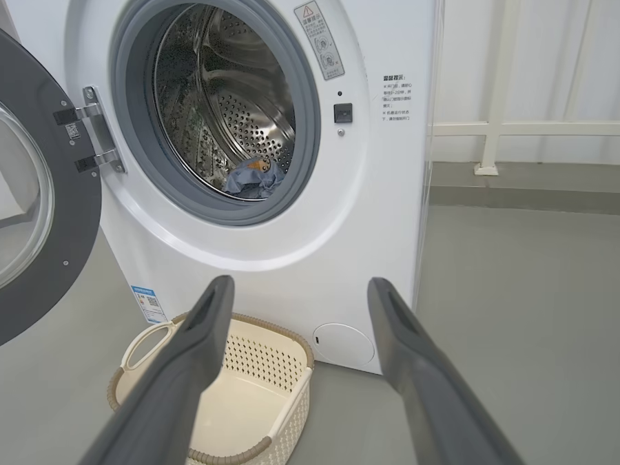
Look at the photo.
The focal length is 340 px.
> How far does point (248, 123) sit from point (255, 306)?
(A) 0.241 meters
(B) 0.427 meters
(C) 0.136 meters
B
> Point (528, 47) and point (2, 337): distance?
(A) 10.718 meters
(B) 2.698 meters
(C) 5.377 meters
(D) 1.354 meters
D
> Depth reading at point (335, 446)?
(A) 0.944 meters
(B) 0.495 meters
B
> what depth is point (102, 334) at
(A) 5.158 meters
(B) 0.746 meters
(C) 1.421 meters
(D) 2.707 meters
B
